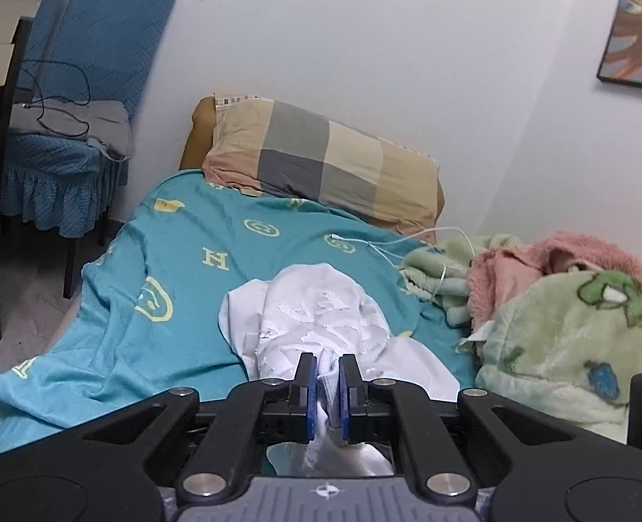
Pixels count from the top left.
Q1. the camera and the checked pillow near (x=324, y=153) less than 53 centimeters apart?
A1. no

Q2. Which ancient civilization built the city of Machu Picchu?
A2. The Inca

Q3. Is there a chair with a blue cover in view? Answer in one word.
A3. Yes

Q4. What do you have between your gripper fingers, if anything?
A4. A white cloth

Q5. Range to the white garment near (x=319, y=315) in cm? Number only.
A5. 45.4

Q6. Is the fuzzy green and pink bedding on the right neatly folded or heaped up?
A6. Heaped up

